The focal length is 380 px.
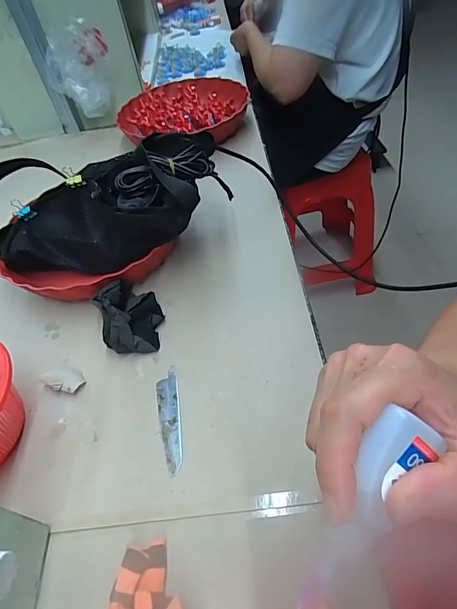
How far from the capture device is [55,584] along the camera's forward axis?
284mm

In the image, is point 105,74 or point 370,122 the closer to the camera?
point 105,74

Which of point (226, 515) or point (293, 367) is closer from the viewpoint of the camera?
point (226, 515)

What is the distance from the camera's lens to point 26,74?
763mm

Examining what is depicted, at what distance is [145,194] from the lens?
42.7 cm

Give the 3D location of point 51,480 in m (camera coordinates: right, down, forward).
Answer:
(-0.155, 0.154, 0.334)

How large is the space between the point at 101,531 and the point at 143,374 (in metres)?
0.142

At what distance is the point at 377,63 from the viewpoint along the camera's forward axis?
76.9 centimetres

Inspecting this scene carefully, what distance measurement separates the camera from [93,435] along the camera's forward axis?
35.9 centimetres

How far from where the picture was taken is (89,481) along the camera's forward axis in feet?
1.077

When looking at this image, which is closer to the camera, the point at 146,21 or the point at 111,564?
the point at 111,564

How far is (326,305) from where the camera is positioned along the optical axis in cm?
132.2

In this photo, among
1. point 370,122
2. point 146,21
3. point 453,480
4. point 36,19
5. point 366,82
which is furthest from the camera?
point 146,21

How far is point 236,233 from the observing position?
1.724ft

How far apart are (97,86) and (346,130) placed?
1.735 ft

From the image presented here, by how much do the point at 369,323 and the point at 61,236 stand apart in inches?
43.61

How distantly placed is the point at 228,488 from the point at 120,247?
0.300m

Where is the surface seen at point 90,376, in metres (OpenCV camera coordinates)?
(-0.144, 0.075, 0.399)

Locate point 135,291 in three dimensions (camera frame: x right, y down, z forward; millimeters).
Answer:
(-113, -16, 466)

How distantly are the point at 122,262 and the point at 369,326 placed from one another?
105.4 cm

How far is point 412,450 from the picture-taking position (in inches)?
6.16

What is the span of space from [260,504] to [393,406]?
0.184m

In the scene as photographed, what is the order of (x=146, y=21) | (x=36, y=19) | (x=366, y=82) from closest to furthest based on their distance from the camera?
1. (x=36, y=19)
2. (x=366, y=82)
3. (x=146, y=21)
